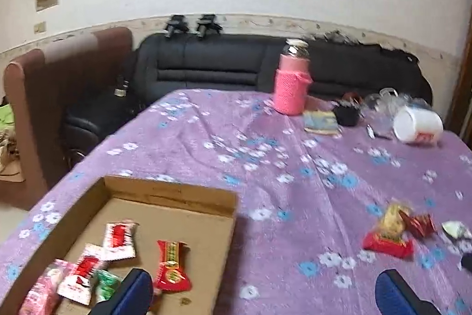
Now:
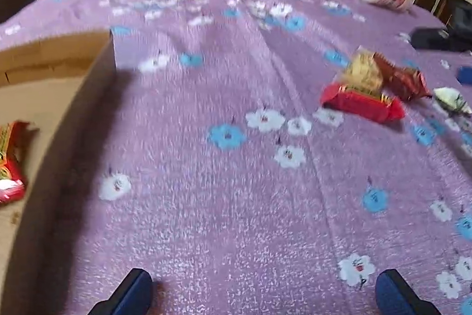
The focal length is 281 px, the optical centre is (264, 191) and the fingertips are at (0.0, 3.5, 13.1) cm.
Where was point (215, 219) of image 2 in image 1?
[303, 312]
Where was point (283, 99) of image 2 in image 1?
[340, 245]
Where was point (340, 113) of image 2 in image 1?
[373, 253]
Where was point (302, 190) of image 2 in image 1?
[348, 299]
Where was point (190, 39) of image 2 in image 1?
[281, 195]
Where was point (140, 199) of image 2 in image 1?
[263, 299]
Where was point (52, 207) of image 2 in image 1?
[214, 299]
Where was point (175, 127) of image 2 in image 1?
[279, 261]
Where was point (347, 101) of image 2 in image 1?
[379, 246]
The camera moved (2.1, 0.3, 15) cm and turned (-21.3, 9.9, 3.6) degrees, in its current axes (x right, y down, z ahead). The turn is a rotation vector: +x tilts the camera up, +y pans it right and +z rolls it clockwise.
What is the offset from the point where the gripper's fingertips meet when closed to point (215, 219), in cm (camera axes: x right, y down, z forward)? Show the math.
Same point in image 1: (303, 312)
Lens distortion: too large to triangulate
Depth ≈ 14.2 cm
Right of the camera = (x - centre x) · depth / focal length = (215 - 264) · 14.2 / 281 = -2.5 cm
Down from the camera = (y - centre y) · depth / focal length = (219 - 191) · 14.2 / 281 = 1.4 cm
From the fingertips = (right, down, depth) - fingertips = (-2.5, 1.4, 14.2) - (0.0, 3.5, 13.1) = (-2.5, -2.1, 1.1) cm
Between the fingers? no
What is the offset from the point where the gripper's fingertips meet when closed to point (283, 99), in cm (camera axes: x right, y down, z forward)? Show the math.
Same point in image 1: (340, 245)
Lens distortion: too large to triangulate
Depth ≈ 20.4 cm
Right of the camera ≈ 1.4 cm
Down from the camera ≈ -6.9 cm
From the fingertips = (right, down, depth) - fingertips = (1.4, -6.9, 20.4) - (0.0, 3.5, 13.1) = (1.4, -10.4, 7.3) cm
Between the fingers? no
